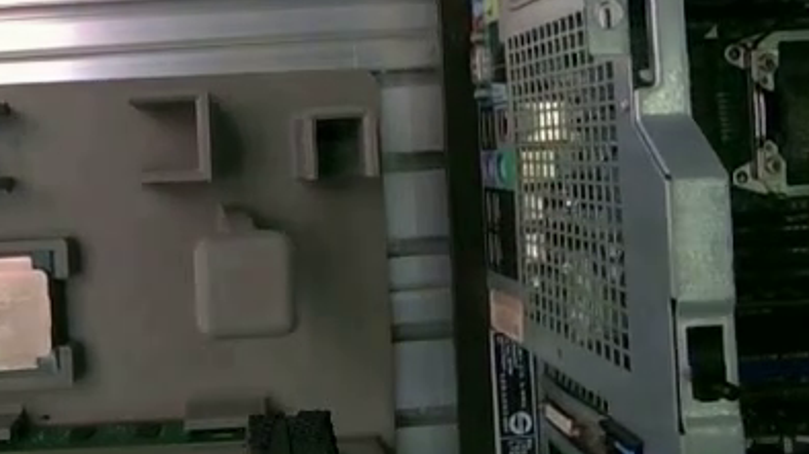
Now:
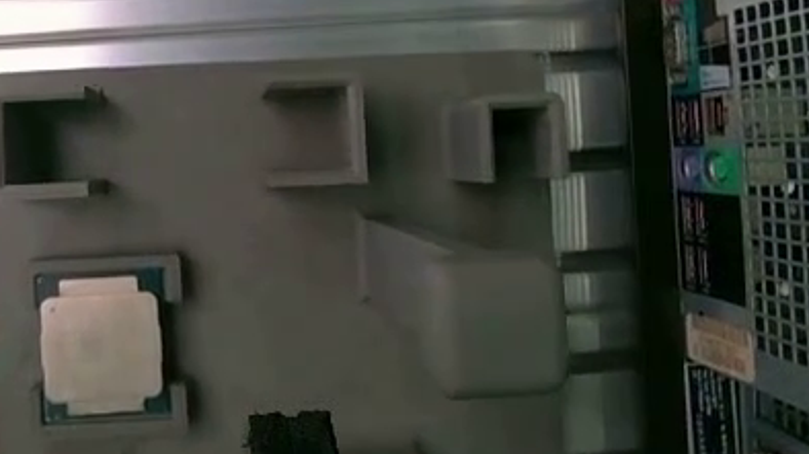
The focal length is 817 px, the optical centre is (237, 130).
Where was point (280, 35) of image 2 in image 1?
[157, 56]
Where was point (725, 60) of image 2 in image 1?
[504, 79]
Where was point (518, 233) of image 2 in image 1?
[356, 222]
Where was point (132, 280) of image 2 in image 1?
[27, 260]
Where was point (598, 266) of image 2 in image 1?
[423, 250]
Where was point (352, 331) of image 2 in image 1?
[214, 304]
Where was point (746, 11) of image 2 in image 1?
[513, 39]
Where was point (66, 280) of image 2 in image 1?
out of view
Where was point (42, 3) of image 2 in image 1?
out of view
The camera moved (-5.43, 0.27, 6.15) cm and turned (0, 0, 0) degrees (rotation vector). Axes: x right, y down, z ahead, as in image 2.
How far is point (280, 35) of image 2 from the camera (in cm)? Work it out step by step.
Same point in image 1: (157, 56)
Lens distortion: small
Without the rotation = (157, 56) rotated by (0, 0, 0) degrees = (157, 56)
Shift in x = 157 - 280 = -123 px
Pixels from centre = 157 - 237 = -80 px
Depth = (focal length * move right - pixels from centre * move ahead) / shift = (817 * (-5.43) - (-80) * 6.15) / (-123) = (-4436.31 - (-492)) / (-123) = -3944.31 / (-123) = 32.1 cm
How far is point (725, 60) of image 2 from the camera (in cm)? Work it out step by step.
Same point in image 1: (504, 79)
Lens distortion: small
Without the rotation = (504, 79) rotated by (0, 0, 0) degrees = (504, 79)
Shift in x = 504 - 725 = -221 px
Pixels from centre = 504 - 237 = 267 px
Depth = (focal length * move right - pixels from centre * move ahead) / shift = (817 * (-5.43) - 267 * 6.15) / (-221) = (-4436.31 - 1642.05) / (-221) = -6078.36 / (-221) = 27.5 cm
